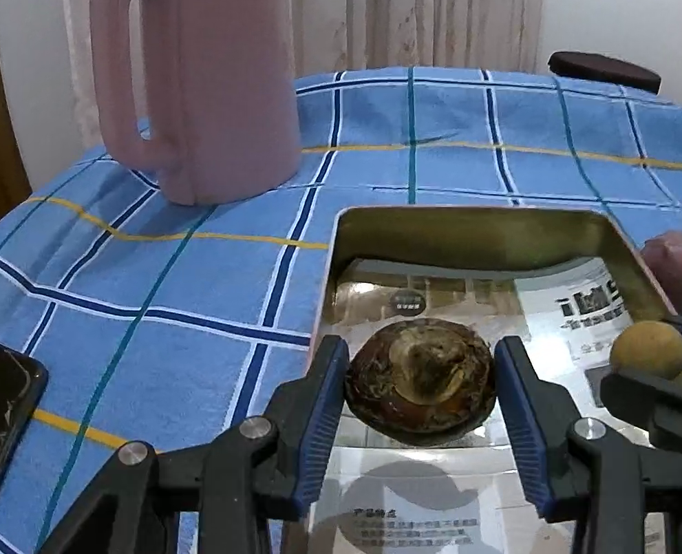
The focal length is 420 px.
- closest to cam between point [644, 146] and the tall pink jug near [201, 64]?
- I'd say the tall pink jug near [201, 64].
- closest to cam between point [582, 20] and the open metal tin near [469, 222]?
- I'd say the open metal tin near [469, 222].
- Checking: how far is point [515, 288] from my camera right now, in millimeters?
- That's 224 millimeters.
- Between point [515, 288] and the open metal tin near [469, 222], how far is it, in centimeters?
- Just about 4.7 centimeters.
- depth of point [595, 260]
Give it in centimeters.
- About 20.9 centimeters.
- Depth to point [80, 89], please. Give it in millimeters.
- I'd estimate 652 millimeters.
